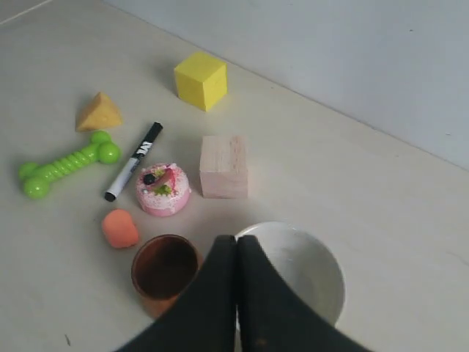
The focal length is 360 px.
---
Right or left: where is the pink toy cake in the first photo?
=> left
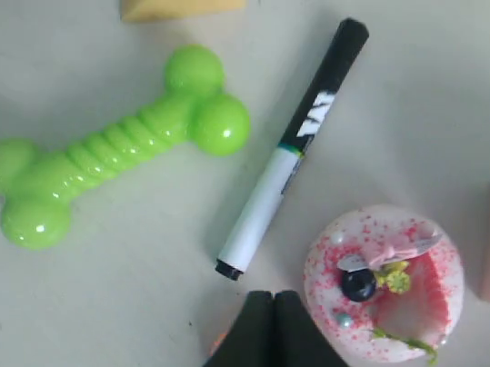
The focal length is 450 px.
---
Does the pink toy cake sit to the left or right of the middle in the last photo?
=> right
